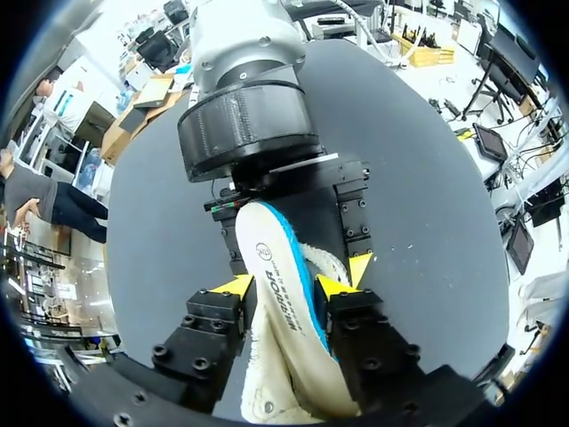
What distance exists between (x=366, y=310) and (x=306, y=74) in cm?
33.2

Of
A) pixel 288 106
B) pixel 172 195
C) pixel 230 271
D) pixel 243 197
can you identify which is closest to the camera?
pixel 288 106

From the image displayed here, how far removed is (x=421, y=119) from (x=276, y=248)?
0.841 ft

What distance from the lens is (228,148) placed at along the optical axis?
0.060 meters

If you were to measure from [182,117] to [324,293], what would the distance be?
0.356ft

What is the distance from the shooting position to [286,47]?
100 millimetres

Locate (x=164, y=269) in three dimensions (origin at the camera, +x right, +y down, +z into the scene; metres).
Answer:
(-0.173, 0.087, 0.215)

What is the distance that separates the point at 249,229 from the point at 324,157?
0.220ft

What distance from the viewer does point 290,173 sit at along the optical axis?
0.124 meters

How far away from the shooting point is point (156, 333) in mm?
191

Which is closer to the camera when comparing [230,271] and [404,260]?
[404,260]

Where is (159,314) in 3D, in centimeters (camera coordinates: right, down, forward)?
(-18.8, 15.7, 19.9)

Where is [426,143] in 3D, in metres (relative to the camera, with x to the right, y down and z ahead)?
(0.176, -0.082, 0.178)

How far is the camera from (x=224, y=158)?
6.2cm

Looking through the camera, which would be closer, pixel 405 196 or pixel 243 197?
pixel 243 197

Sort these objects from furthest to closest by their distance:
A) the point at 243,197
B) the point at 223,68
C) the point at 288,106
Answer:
the point at 243,197
the point at 223,68
the point at 288,106

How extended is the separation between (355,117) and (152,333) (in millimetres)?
439

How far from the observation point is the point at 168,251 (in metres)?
0.221

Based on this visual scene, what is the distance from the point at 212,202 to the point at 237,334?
0.112 metres

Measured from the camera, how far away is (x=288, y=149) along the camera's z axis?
0.233ft

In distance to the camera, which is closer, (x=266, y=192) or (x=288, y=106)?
(x=288, y=106)

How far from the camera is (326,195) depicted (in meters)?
0.191

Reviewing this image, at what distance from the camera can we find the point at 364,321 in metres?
0.065
